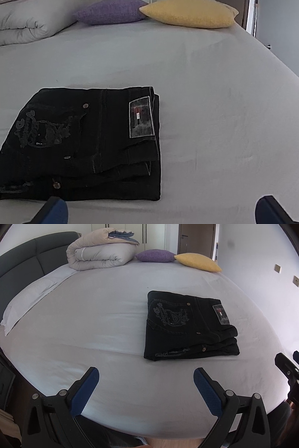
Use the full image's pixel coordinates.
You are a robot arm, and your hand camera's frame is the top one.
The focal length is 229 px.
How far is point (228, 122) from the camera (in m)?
0.397
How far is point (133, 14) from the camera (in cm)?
99.7
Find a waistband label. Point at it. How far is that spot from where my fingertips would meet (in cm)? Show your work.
Where the fingertips would meet: pixel (163, 194), depth ≈ 12.9 cm
Waistband label: pixel (141, 117), depth ≈ 35.1 cm
Forward = object depth - fingertip depth = 35.1 - 12.9 = 22.2 cm
Right of the fingertips ≈ -3.2 cm
Down from the fingertips ≈ -5.9 cm
Straight-line distance = sqrt(forward^2 + right^2 + down^2) = sqrt(22.2^2 + (-3.2)^2 + (-5.9)^2) = 23.2 cm
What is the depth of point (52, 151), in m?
0.310
